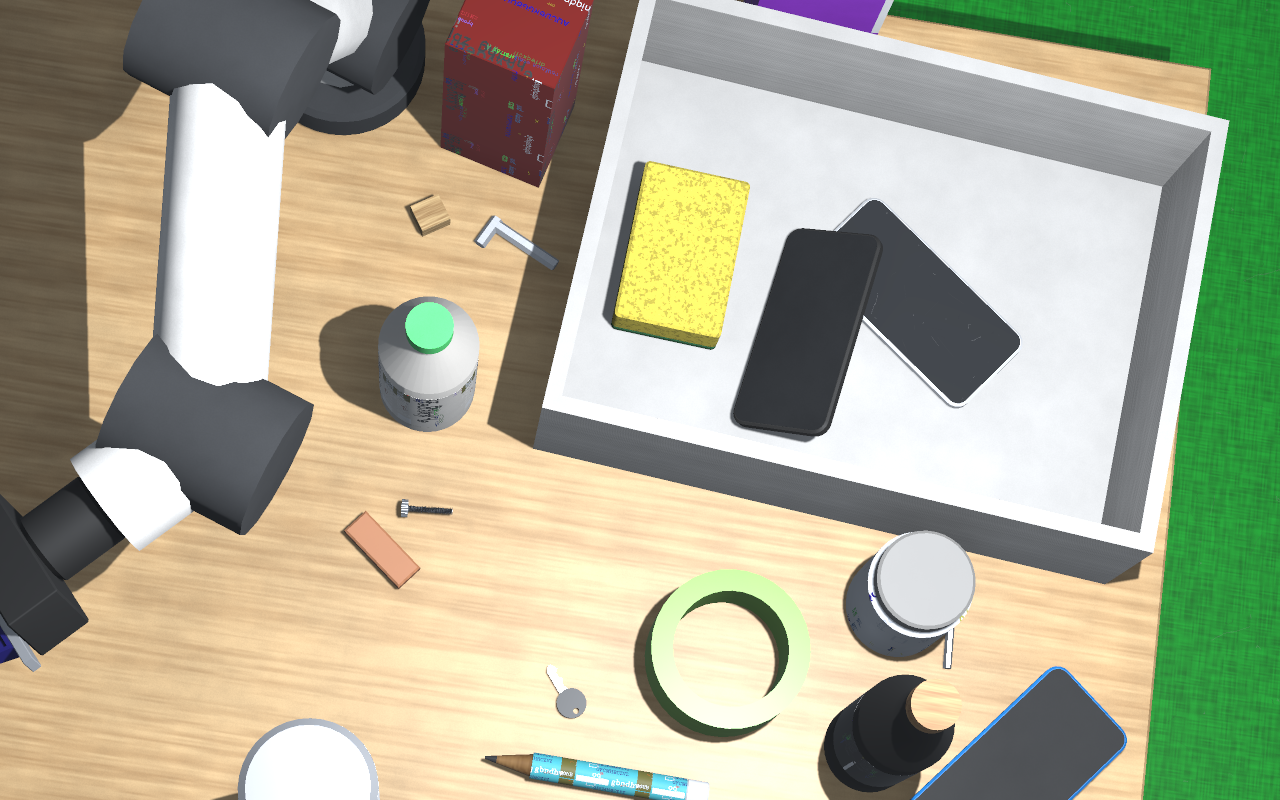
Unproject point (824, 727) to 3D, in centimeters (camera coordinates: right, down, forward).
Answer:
(12.3, 21.8, 175.9)

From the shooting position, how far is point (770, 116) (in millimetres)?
1854

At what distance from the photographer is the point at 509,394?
1.794 metres

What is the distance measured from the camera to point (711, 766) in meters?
1.746

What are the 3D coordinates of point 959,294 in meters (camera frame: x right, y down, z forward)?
(0.221, -0.073, 1.827)

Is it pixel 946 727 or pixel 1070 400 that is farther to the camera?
pixel 1070 400

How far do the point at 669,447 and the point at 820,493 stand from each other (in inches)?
4.25

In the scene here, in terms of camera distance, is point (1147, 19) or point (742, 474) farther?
point (1147, 19)

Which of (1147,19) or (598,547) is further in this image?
(1147,19)

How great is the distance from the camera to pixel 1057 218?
6.086ft

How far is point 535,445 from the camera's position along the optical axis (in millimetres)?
1776

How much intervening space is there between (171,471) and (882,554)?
0.465 metres

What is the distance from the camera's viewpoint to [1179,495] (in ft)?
8.586

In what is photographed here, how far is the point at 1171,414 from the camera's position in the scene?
1.706m

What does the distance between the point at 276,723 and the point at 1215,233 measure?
1318mm

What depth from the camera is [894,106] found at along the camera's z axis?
1.834 meters

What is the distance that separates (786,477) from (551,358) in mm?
199
